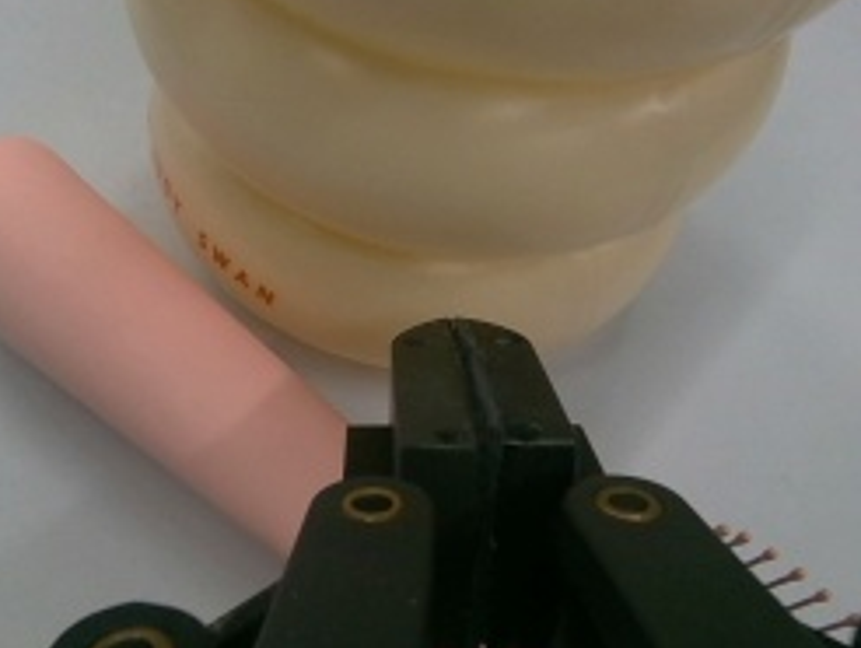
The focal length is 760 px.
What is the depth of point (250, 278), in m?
0.125
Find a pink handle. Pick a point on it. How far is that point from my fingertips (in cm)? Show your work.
Where the fingertips would meet: at (443, 418), depth ≈ 11.2 cm
Pink handle: at (106, 331), depth ≈ 11.6 cm
Forward = object depth - fingertip depth = 11.6 - 11.2 = 0.4 cm
Right of the fingertips ≈ -5.1 cm
Down from the fingertips ≈ -1.3 cm
Distance = √(forward² + right² + down²) = √(0.4² + (-5.1)² + (-1.3)²) = 5.3 cm
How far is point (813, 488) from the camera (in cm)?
14.1
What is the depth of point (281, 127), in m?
0.098
